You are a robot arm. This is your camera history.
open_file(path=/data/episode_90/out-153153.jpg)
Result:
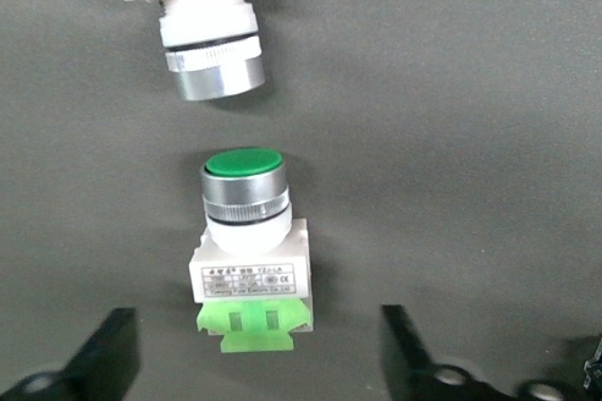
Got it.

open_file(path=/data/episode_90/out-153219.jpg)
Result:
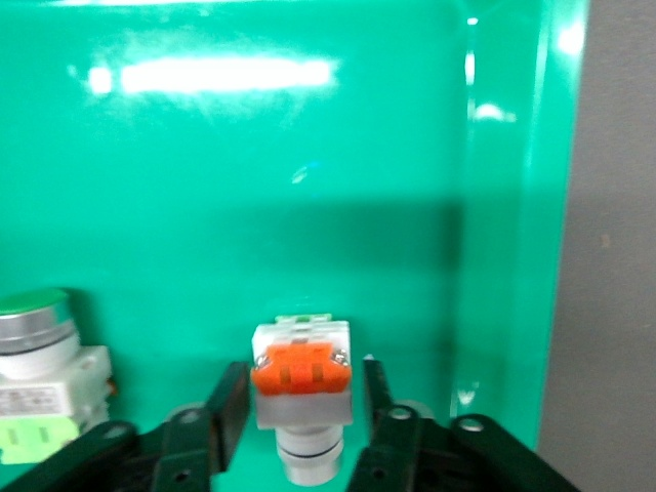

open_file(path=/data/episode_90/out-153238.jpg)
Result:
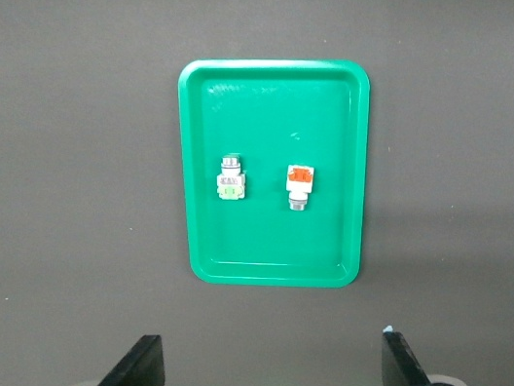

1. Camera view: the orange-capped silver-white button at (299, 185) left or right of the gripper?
right
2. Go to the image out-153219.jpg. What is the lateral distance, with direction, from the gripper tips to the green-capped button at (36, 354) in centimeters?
left by 10.2
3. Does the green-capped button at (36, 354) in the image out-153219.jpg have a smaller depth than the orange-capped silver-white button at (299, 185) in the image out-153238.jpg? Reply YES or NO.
YES.
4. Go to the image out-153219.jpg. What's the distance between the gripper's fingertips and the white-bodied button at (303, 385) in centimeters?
2.3
